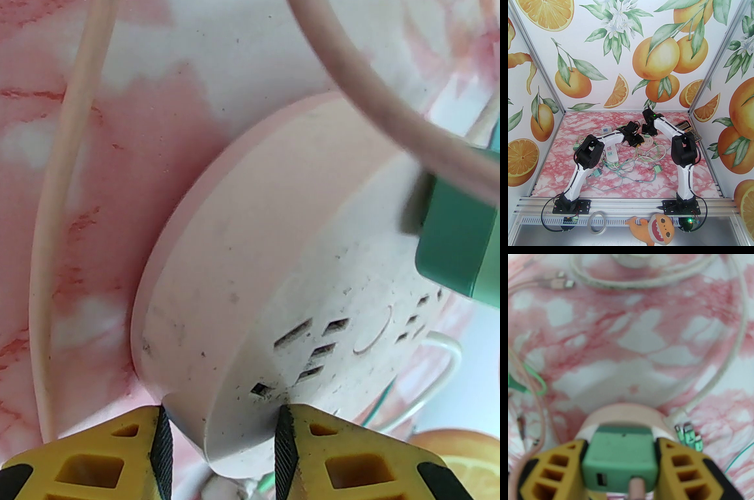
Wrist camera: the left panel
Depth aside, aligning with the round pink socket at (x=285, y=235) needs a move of 1.5 cm right and 4.8 cm up.
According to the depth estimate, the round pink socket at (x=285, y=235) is 6.7 cm from the camera.
